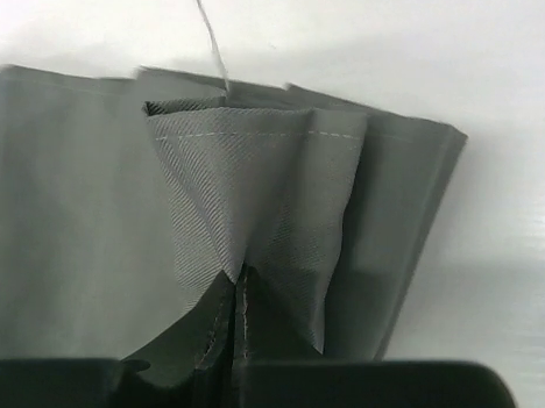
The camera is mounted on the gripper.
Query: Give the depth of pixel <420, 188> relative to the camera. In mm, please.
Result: ~187 mm
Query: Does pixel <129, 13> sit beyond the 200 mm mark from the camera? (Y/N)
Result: Y
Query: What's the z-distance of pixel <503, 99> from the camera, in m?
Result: ~0.184 m
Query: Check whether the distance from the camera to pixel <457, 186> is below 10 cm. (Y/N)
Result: N
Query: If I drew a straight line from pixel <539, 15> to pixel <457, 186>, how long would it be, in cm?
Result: ~7.2 cm
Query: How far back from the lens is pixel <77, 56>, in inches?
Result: ~11.3 in
